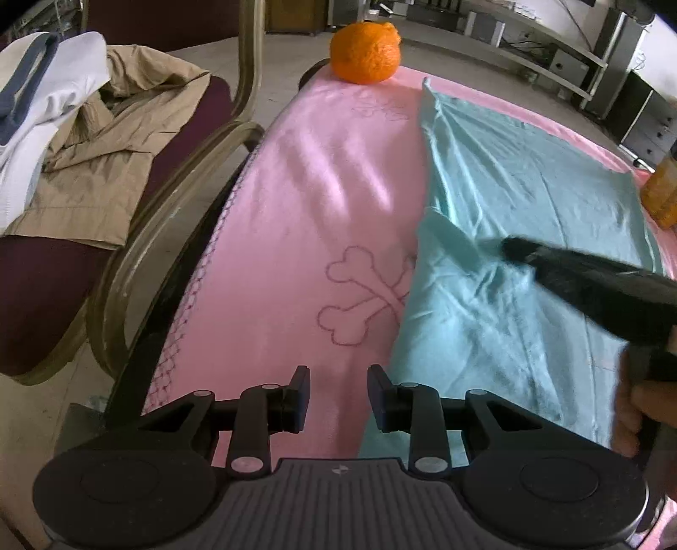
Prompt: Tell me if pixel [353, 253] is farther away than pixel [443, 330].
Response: Yes

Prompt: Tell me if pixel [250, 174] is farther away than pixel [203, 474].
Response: Yes

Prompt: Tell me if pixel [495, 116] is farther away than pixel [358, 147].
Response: Yes

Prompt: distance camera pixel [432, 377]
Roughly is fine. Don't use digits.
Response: Seventeen centimetres

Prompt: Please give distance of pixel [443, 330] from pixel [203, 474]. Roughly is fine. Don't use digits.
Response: Sixteen centimetres

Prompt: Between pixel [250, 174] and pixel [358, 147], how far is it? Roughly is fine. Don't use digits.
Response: Eleven centimetres

